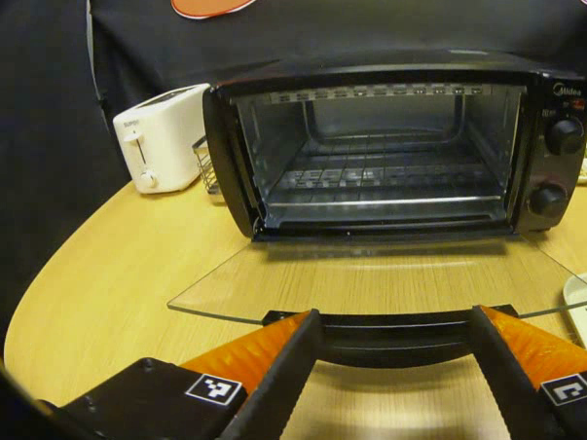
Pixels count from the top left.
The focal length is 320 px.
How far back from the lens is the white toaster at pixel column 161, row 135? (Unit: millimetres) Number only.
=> 419
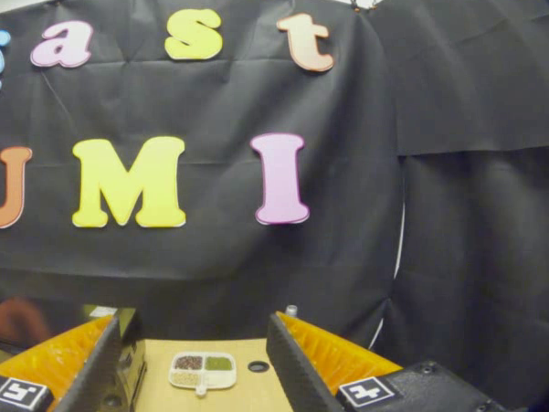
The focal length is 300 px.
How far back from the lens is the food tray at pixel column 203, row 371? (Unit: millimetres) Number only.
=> 580
